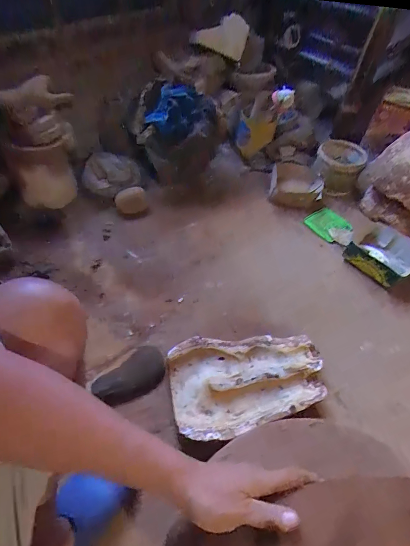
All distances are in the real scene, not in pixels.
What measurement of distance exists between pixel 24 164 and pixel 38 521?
3.045ft

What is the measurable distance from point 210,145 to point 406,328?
889mm

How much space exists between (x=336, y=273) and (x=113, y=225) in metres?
0.730

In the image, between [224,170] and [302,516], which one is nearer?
[302,516]

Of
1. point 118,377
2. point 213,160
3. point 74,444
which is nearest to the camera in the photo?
point 74,444

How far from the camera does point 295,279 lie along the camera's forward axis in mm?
1040

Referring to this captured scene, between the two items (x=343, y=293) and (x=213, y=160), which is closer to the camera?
(x=343, y=293)

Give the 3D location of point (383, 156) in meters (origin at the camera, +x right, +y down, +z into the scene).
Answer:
(0.608, -0.395, 1.135)

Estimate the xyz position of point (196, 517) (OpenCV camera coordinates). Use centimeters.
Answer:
(-0.9, 25.1, 34.3)

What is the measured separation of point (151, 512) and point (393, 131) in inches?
59.23

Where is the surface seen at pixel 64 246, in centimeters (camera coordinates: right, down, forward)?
(-44.4, -8.4, 106.1)

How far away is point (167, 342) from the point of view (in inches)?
33.72

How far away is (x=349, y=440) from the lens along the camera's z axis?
0.464m

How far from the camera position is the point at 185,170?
1288mm

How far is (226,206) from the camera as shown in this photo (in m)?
1.269

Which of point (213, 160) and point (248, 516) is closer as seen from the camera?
point (248, 516)

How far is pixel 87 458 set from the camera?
33.8 centimetres

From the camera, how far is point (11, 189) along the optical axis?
110.6cm

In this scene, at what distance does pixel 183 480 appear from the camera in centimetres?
34.6

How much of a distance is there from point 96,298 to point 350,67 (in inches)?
48.34

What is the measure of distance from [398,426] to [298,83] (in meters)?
1.200

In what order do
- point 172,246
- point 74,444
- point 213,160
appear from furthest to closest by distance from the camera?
point 213,160 > point 172,246 > point 74,444

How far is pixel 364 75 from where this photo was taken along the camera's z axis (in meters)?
1.258
